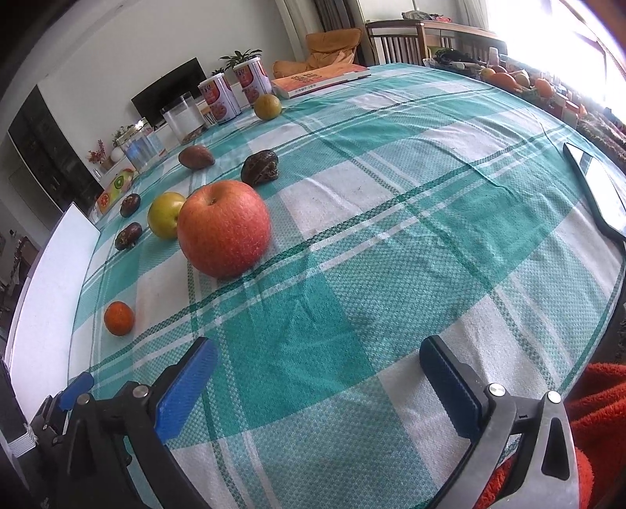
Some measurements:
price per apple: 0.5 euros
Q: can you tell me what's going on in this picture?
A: a gripper with blue pads is held open over a table with a teal and white checked cloth, with a red apple, other small fruits and some brown dried-looking items on it.
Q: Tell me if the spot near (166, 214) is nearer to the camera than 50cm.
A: Yes
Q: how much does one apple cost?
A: 0.5 euros
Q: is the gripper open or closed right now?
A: it's open
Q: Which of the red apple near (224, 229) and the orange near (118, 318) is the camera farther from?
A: I think the orange.
